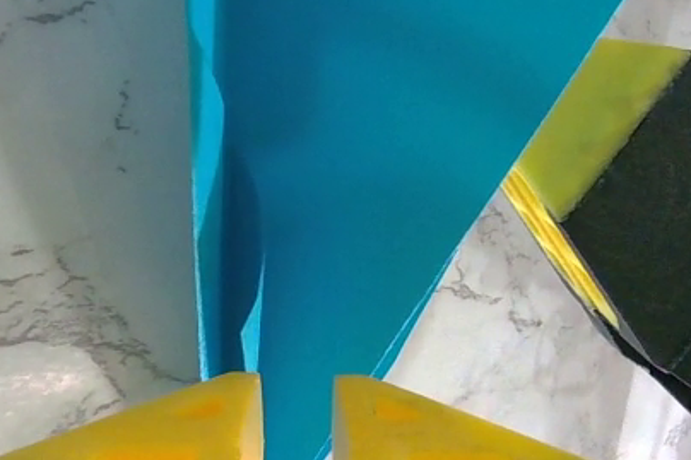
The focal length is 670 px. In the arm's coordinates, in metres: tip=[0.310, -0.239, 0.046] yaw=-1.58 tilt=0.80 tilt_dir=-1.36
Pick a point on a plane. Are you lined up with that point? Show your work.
Plane: pixel (421, 48)
Going straight down, the gripper lands at: (158, 316)
Gap right in the picture ≈ 0.035 m
Gap up in the picture ≈ 0.046 m
Picture right, in the arm's axes = (cos(yaw), sin(yaw)) = (cos(-1.58), sin(-1.58)) = (-0.009, -1.000)
Picture up, in the arm's axes = (-sin(yaw), cos(yaw)) = (1.000, -0.009)
Move = gap right × picture right + gap up × picture up = 0.035 × (-0.009, -1.000) + 0.046 × (1.000, -0.009) = (0.046, -0.035) m
Target = tip + move = (0.310, -0.239) + (0.046, -0.035) = (0.356, -0.274) m
Length of the move = √(0.046² + (-0.035)²) = 0.058 m
Lined up (within 0.02 m)? 0.058 ≥ 0.02, so no
